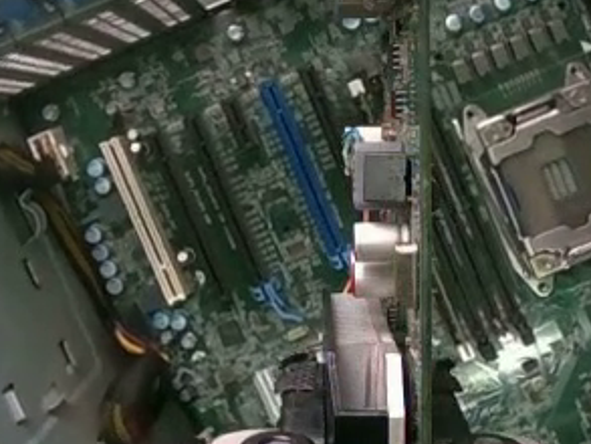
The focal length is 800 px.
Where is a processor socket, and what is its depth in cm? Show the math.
Position in the image: (567, 202)
Edges: (529, 103), (589, 257)
Span in the image = √((589 − 529)² + (257 − 103)²) = 165 px
Physical span ≈ 8.3 cm
Depth = focal length × physical span / span in the image = 800 × 8.3 / 165 = 40.2 cm
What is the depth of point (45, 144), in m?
0.372
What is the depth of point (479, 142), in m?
0.396
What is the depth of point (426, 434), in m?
0.114
